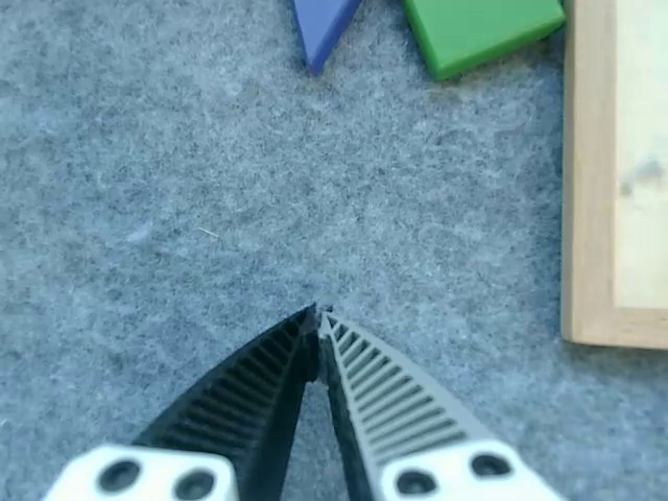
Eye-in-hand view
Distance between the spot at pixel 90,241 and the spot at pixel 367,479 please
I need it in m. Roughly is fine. Roughly 0.11m in a straight line.
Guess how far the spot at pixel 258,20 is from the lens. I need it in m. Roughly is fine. Somewhere near 0.14m.
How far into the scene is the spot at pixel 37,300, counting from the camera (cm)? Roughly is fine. About 14cm from the camera.
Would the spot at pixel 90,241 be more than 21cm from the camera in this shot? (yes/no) no
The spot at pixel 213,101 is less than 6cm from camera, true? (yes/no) no
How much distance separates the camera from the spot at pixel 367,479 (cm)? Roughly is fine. Somewhere near 7cm.
